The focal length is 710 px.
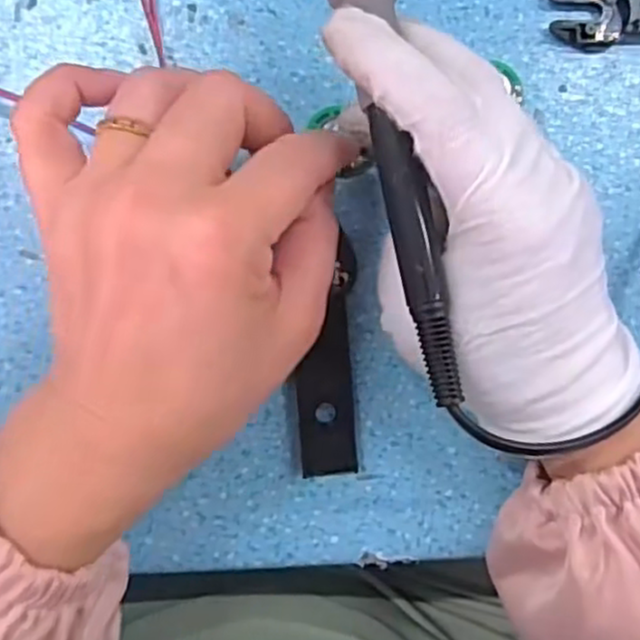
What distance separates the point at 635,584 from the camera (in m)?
0.215

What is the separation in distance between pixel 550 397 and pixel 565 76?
0.442 feet

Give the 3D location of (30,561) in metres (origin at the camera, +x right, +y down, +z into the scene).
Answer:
(-0.075, 0.063, 0.206)

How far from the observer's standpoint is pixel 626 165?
0.268 metres

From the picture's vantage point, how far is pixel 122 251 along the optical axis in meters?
0.196

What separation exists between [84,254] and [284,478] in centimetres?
11.4

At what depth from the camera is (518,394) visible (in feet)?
0.714

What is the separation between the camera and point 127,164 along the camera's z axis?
7.90 inches

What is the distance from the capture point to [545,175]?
0.204 metres

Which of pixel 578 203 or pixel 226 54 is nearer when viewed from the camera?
pixel 578 203

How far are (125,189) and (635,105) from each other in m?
0.200

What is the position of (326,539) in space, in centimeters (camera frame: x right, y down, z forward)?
(0.4, 7.9, 27.0)

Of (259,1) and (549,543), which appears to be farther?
(259,1)

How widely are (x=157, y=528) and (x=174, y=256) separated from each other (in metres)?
0.122

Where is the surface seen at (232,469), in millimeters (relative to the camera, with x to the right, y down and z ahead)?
(-30, 53, 270)

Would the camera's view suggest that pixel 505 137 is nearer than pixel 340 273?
Yes

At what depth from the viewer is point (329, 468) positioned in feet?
0.879

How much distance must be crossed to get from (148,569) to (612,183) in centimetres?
22.6

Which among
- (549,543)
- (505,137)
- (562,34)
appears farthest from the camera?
(562,34)

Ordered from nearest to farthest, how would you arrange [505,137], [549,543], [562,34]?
[505,137] < [549,543] < [562,34]

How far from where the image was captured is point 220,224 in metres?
0.188

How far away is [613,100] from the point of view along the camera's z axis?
268 mm

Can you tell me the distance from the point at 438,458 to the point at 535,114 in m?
0.140
